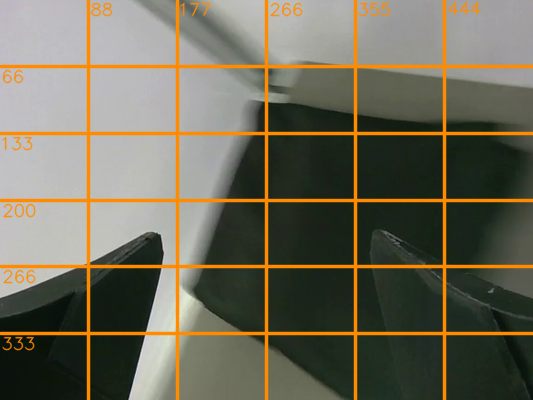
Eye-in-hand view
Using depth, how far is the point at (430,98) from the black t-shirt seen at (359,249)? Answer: Around 12.7cm
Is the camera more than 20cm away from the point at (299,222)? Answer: Yep
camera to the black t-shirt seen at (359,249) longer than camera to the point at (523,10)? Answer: Yep
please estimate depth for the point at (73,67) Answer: Around 27.3cm
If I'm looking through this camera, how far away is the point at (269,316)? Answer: Around 28.6cm
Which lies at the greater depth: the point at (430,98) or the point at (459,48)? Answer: The point at (430,98)
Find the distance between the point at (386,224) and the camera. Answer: Around 25.6cm
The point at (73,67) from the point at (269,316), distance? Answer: Around 24.8cm
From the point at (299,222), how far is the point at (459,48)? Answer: Around 16.7cm
